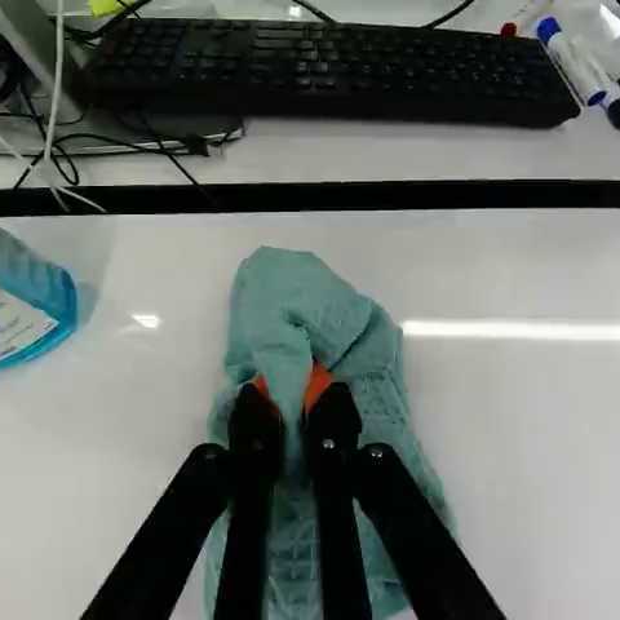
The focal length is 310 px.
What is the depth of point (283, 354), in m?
0.141
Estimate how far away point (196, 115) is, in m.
0.281
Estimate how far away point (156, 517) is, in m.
0.099
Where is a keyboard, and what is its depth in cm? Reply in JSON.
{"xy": [154, 65], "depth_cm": 27.2}
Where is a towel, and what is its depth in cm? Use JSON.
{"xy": [297, 315], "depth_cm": 15.1}
